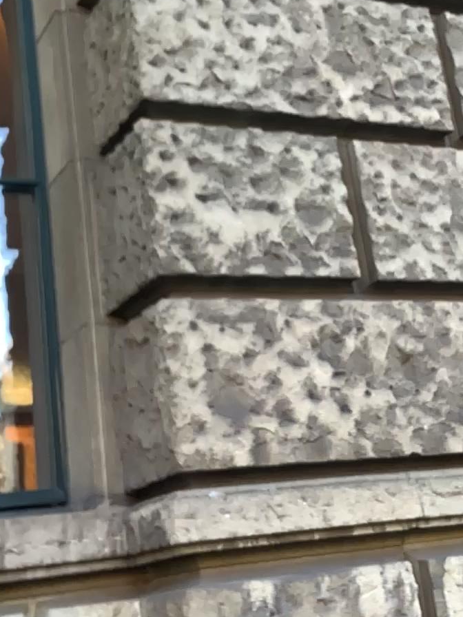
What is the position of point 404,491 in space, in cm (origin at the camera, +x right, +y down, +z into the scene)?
(46, 48, 297)

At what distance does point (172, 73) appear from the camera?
3.04 meters

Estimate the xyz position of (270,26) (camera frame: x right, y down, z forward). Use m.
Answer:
(0.12, -0.84, 3.25)

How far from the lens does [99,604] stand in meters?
2.86

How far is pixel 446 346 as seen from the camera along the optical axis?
3194 mm

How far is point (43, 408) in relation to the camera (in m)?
3.31

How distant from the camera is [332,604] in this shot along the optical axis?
2.80 m

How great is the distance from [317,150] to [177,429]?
944mm

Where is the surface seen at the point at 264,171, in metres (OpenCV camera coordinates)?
(0.10, -0.39, 3.10)

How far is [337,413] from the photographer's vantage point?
2.95m

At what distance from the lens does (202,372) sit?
2827 mm

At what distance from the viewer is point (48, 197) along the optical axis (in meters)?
3.36

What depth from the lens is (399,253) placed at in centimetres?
322

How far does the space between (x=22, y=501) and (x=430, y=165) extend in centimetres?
156
